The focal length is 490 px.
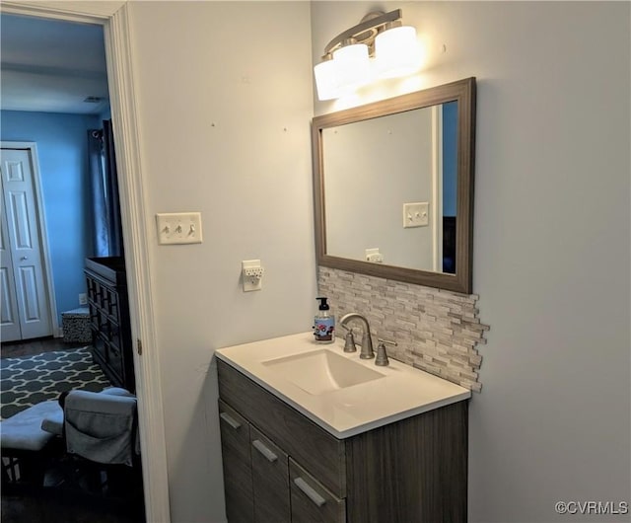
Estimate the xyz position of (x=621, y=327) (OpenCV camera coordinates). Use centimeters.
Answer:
(66, 14, 106)

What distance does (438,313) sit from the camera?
5.04 feet

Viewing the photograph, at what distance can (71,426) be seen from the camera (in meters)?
2.26

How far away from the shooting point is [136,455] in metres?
2.24

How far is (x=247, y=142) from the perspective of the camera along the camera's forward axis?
6.28ft

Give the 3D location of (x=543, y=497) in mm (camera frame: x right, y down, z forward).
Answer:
(592, 613, 1275)

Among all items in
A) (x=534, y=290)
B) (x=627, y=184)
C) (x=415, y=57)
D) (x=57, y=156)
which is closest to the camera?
(x=627, y=184)

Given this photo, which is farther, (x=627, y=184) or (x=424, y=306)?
(x=424, y=306)

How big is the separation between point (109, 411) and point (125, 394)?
352mm

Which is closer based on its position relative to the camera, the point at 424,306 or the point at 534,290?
the point at 534,290

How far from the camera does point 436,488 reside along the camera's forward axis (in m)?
1.43

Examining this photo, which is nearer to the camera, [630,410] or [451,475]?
[630,410]

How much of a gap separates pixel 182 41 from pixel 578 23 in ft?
4.19

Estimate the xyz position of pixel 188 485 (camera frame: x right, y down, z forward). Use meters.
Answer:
(-0.50, 0.88, 1.94)

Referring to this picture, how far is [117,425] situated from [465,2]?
212 cm

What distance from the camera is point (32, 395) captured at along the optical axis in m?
3.60

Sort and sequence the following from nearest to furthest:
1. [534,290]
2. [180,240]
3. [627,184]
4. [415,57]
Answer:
[627,184], [534,290], [415,57], [180,240]

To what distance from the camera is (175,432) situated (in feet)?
6.21

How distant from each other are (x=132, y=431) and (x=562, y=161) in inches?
78.8

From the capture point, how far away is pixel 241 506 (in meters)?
1.86

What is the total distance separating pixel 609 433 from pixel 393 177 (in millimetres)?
998

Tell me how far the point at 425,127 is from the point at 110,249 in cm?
399

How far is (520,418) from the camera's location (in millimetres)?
1315
